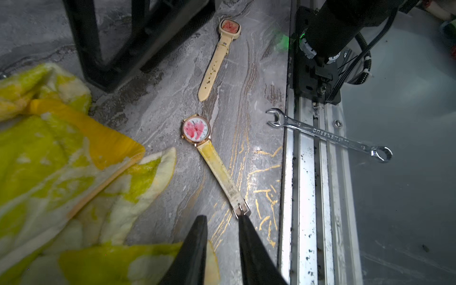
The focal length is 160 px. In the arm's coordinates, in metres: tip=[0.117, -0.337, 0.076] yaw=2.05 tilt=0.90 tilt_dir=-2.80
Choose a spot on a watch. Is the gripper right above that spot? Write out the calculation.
Watch: at (197, 128)
Where the gripper would land: (213, 218)
Gap right in the image ≈ -0.022 m
Gap up in the image ≈ 0.088 m
Image right, in the arm's axes = (cos(yaw), sin(yaw)) = (cos(2.05), sin(2.05)) = (-0.461, 0.887)
Image up, in the arm's axes = (-sin(yaw), cos(yaw)) = (-0.887, -0.461)
Move = gap right × image right + gap up × image up = -0.022 × (-0.461, 0.887) + 0.088 × (-0.887, -0.461) = (-0.068, -0.060) m
Goal = tip + move = (0.117, -0.337) + (-0.068, -0.060) = (0.049, -0.397) m
Length of the move = √((-0.068)² + (-0.060)²) = 0.091 m
Lined up (within 0.02 m)? 0.091 ≥ 0.02, so no
